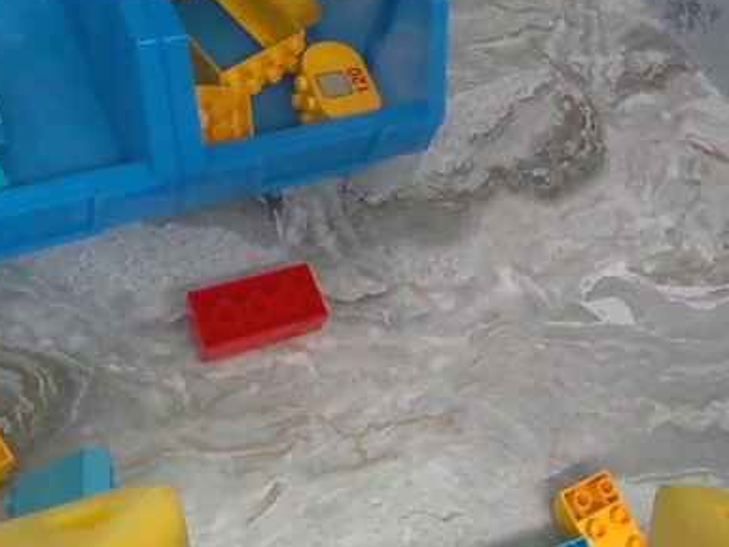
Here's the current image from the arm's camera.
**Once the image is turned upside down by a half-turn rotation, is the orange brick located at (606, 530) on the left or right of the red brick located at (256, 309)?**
Left.

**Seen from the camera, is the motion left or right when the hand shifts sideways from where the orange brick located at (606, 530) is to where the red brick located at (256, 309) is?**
Left.

